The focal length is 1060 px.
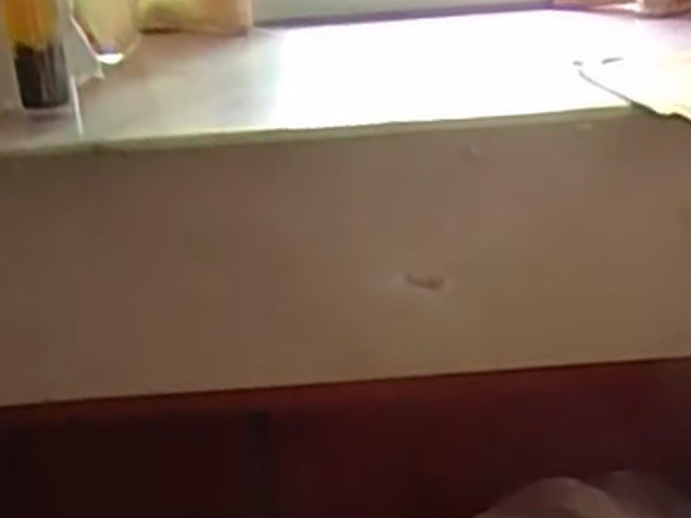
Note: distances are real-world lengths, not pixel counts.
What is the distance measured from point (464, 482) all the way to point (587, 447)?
0.136 metres

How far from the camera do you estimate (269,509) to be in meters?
1.129

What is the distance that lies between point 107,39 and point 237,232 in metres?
0.337

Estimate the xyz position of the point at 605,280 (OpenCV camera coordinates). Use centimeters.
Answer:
(29.4, 2.4, 119.7)

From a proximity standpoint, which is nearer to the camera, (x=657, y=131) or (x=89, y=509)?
(x=657, y=131)

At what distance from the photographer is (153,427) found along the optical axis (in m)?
1.089

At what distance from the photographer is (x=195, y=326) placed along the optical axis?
44.53 inches

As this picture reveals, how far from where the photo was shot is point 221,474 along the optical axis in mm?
1112

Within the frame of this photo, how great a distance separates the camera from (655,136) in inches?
40.62

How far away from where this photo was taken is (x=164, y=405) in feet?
3.556

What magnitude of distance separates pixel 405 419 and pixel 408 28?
2.373 ft

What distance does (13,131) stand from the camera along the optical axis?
103.2 cm

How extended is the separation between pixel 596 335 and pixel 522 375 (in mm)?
174

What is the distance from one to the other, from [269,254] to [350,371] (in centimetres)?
17.0

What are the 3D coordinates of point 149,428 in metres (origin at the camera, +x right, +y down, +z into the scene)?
(-0.201, 0.175, 1.091)

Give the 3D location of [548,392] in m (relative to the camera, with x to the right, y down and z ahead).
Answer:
(0.216, 0.142, 1.126)

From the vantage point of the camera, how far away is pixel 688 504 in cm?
113.4

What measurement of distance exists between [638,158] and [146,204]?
19.36 inches

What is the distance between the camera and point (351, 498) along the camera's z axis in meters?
1.121

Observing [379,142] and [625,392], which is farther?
[625,392]

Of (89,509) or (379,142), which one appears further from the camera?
(89,509)
